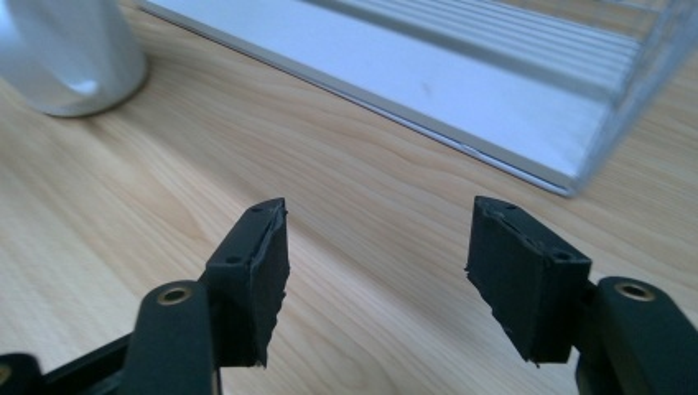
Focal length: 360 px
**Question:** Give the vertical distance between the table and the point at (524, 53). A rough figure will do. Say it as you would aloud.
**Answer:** seventeen millimetres

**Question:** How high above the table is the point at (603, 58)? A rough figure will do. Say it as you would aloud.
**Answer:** seventeen millimetres

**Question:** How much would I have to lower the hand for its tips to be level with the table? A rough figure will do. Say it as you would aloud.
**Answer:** sixty-three millimetres

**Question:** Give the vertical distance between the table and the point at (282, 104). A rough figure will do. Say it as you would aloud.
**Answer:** zero millimetres

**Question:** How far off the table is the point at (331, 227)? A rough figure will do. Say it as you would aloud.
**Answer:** zero millimetres

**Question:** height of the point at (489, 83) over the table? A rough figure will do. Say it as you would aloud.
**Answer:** sixteen millimetres

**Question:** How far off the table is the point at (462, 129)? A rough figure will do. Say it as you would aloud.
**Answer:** fifteen millimetres

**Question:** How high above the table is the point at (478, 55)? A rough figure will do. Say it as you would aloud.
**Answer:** seventeen millimetres

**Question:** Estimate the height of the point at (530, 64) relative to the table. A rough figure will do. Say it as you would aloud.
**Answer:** sixteen millimetres

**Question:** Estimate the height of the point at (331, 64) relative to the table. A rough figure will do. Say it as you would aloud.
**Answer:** sixteen millimetres

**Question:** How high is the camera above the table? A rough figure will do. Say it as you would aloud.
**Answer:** one hundred fifty-seven millimetres

